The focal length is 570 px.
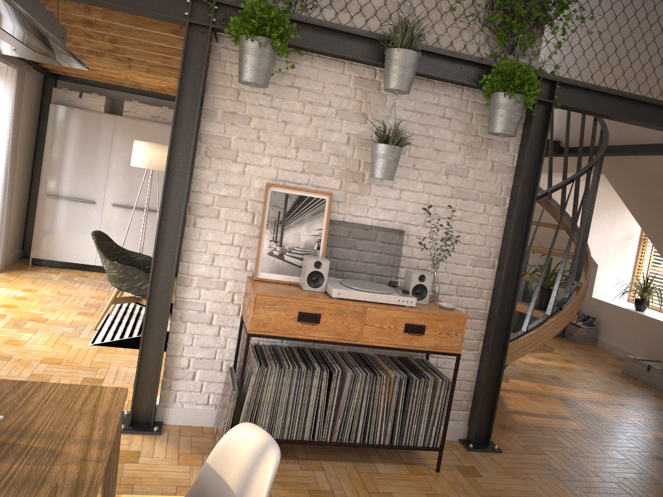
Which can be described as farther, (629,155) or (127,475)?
(629,155)

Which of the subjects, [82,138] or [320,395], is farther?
[82,138]

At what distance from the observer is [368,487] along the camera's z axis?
312 cm

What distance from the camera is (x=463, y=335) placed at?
337cm

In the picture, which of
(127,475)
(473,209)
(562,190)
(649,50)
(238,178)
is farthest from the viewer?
(562,190)

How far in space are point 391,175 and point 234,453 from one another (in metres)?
2.02

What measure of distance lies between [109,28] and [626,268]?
293 inches

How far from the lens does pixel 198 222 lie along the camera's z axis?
3.40 m

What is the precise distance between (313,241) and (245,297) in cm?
52

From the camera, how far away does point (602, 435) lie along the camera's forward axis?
14.7ft

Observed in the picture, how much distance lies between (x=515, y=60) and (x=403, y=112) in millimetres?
732

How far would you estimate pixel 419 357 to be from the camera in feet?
12.5

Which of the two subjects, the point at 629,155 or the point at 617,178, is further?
the point at 617,178

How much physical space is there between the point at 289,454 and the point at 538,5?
318 cm

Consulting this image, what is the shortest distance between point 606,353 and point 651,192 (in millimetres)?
2621

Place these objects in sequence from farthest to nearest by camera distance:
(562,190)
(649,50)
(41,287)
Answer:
1. (41,287)
2. (562,190)
3. (649,50)

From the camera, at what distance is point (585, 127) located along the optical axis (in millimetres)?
5959

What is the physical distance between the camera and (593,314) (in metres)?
8.08

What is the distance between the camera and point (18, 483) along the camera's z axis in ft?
4.53

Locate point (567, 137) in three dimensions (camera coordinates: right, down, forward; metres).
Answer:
(2.24, -0.82, 5.46)

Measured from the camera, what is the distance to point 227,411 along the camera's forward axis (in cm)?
311

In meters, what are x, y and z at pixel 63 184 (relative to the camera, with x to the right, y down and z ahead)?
(-3.29, -0.49, 7.05)

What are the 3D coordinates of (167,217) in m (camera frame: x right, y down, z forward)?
(-0.95, -0.04, 3.32)
